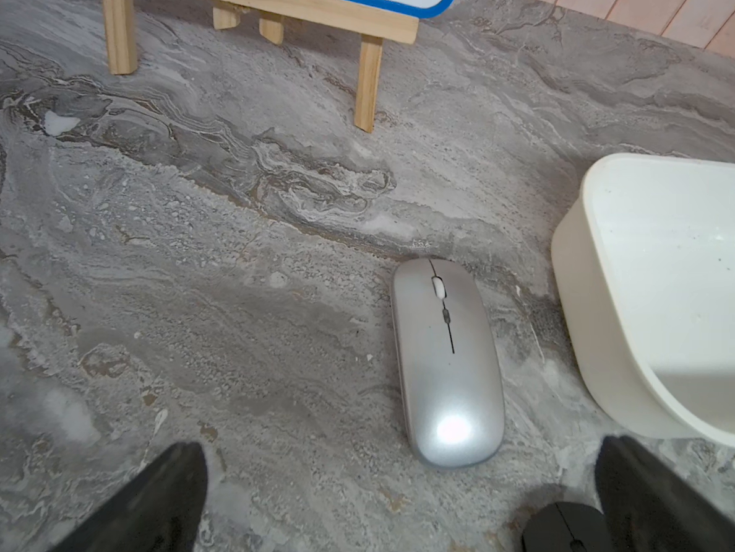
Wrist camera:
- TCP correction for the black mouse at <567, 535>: right by 78 mm; down by 127 mm
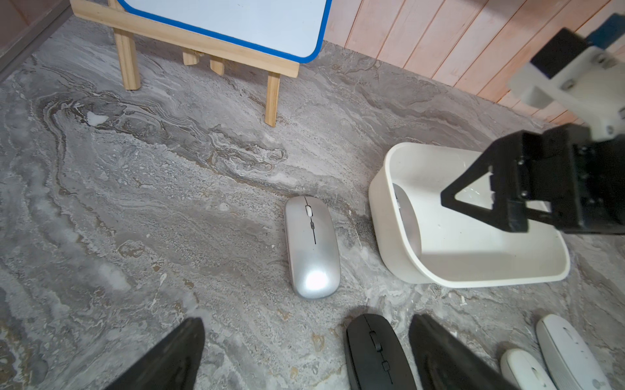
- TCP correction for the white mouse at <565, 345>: right by 342 mm; down by 204 mm
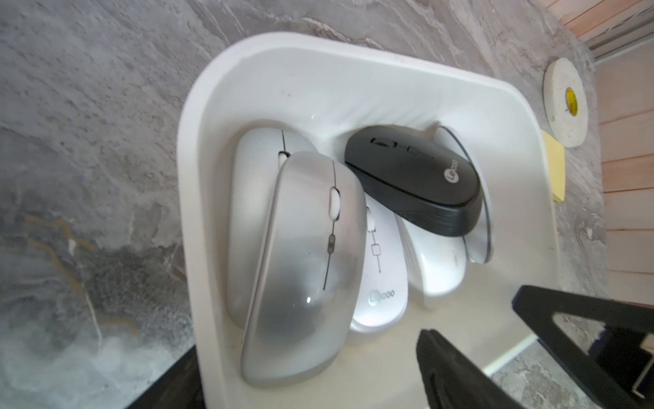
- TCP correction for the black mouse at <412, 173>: right by 52 mm; up by 46 mm
